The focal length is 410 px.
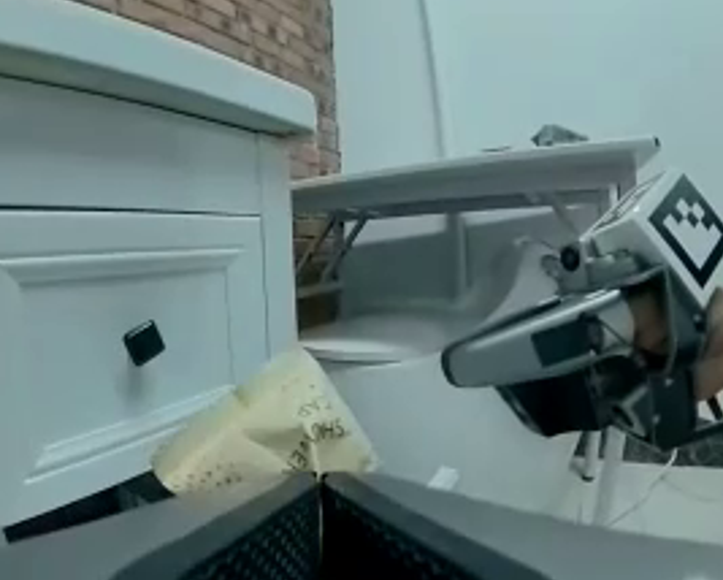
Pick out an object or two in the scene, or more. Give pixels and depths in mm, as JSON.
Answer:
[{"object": "packet", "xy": [272, 424], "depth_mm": 121}]

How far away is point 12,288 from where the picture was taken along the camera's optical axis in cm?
21.1

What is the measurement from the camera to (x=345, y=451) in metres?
0.127

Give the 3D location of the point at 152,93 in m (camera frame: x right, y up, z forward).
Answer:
(-0.166, 0.160, 0.281)

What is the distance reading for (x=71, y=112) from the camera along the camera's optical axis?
23.7 centimetres

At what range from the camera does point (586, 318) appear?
8.82 inches

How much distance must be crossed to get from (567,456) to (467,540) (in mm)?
758

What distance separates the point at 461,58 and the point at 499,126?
0.245m

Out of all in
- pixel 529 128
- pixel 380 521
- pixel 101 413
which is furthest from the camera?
pixel 529 128

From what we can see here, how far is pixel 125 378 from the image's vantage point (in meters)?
0.290

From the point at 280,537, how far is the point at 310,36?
141.9 cm

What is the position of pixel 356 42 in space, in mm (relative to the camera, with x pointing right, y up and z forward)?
(1, 844, 1257)

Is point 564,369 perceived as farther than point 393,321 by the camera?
No

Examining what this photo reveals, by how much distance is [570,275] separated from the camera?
0.914ft

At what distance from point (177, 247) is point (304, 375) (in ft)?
0.819

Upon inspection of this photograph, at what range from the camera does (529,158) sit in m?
0.546

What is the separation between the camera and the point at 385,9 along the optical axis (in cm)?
119.8
